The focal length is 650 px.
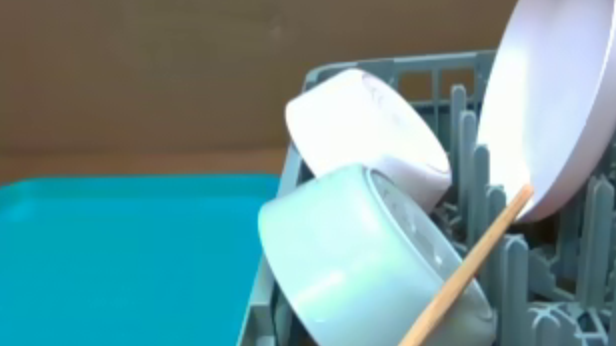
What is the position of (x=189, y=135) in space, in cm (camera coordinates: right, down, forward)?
(-12.4, -3.9, 66.7)

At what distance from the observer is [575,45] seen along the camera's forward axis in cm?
41.5

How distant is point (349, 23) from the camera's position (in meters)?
0.588

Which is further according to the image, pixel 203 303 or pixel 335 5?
pixel 335 5

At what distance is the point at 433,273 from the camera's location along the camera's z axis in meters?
0.248

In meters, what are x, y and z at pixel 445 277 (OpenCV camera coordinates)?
(0.053, 0.040, 0.258)

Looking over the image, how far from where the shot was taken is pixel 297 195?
0.939 ft

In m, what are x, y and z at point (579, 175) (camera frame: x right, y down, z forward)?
(0.135, 0.001, 0.336)

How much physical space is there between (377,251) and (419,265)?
0.053 ft

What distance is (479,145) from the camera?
42.3 centimetres

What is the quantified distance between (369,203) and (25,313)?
29.0 centimetres

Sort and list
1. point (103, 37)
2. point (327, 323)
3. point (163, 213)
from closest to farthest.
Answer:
point (327, 323), point (163, 213), point (103, 37)

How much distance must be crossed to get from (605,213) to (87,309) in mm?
323

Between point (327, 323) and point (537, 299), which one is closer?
point (327, 323)

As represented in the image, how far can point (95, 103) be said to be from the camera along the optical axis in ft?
2.197

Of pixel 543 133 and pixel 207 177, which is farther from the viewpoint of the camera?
pixel 207 177

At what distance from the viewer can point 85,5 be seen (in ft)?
2.039

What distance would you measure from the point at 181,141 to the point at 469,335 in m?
0.466

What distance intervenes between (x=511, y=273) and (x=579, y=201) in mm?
112

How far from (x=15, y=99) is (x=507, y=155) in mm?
516

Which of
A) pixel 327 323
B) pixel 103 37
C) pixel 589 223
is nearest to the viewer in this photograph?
pixel 327 323

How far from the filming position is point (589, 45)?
39.7 centimetres

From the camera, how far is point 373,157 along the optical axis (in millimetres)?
370
